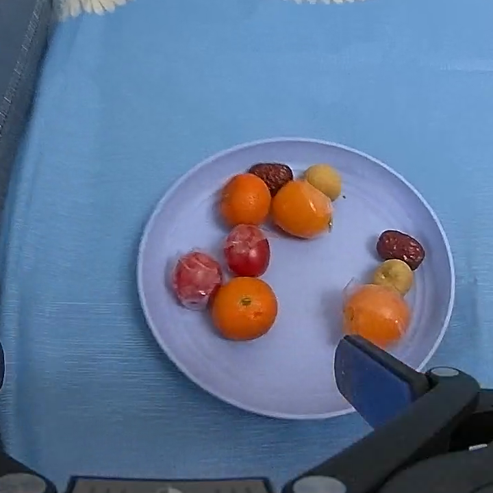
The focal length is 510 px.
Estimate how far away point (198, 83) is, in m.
0.450
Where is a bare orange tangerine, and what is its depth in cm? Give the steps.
Location: (246, 198)
Endpoints: (220, 200), (270, 200)
Span in the image = 270 − 220 = 50 px
Physical span ≈ 3.4 cm
Depth = focal length × physical span ÷ span in the image = 510 × 3.4 ÷ 50 = 34.7 cm
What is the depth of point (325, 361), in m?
0.289
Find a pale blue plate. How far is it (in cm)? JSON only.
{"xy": [281, 374], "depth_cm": 28.8}
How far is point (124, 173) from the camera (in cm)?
39.5
